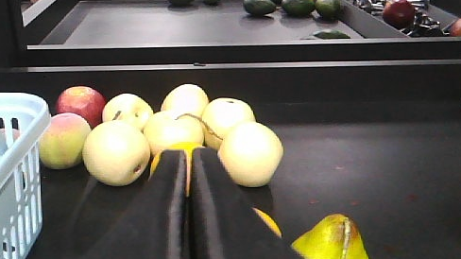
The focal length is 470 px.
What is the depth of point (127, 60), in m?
0.92
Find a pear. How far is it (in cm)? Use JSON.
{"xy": [332, 244], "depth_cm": 39.9}
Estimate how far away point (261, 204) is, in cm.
56.6
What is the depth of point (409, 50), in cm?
90.5
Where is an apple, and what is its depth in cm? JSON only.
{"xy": [116, 151], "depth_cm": 58.1}
